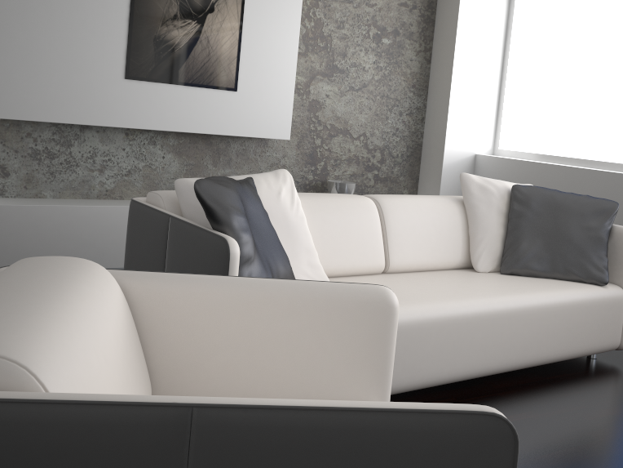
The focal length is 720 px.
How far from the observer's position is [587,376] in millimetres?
3270

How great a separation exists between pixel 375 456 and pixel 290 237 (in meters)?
1.91

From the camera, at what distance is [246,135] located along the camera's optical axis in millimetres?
4857

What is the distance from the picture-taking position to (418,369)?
2.72 metres

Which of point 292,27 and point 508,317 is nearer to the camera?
point 508,317

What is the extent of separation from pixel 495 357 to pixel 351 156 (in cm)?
296

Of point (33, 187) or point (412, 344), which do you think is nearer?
point (412, 344)

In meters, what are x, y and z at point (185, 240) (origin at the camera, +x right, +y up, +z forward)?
(-0.42, -0.02, 2.43)

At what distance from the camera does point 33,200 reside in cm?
443

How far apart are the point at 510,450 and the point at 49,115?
3.76 metres

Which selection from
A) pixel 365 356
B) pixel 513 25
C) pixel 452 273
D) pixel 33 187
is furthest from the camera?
pixel 513 25

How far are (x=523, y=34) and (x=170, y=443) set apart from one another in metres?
5.79

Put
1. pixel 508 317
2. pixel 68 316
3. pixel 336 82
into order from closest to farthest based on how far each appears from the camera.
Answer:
pixel 68 316
pixel 508 317
pixel 336 82

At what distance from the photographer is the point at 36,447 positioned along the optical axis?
956 mm

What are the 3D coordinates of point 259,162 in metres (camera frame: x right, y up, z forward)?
(-0.38, 0.53, 5.26)

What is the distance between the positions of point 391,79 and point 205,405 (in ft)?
16.5

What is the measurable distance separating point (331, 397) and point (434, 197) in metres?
2.03

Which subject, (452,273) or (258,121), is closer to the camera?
(452,273)

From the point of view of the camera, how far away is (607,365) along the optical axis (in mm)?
3447

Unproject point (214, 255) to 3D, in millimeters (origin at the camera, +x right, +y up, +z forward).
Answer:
(-297, -63, 2255)

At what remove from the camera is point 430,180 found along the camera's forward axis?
19.5 ft

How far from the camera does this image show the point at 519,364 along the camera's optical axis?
10.0 ft

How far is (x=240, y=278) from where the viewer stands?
66.9 inches
